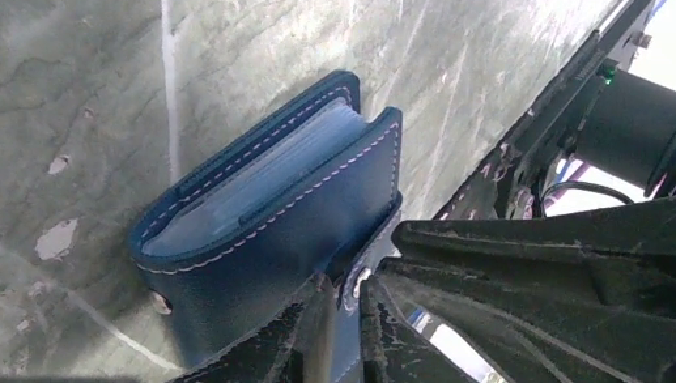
Prompt: Depth to the surface at x=521, y=15, please. No need to be exact. Use a full sentence.
Response: Measured from the camera, the surface at x=521, y=15 is 0.23m away.

Prompt: For this image, determine the depth of the surface at x=545, y=26. No need to be exact. Use a full sentence.
Response: The depth of the surface at x=545, y=26 is 0.27m.

Prompt: Checking: how far is the surface at x=403, y=229 from my camera right now? No need to be exact. Use a full sentence.
Response: In camera coordinates, the surface at x=403, y=229 has a depth of 0.16m.

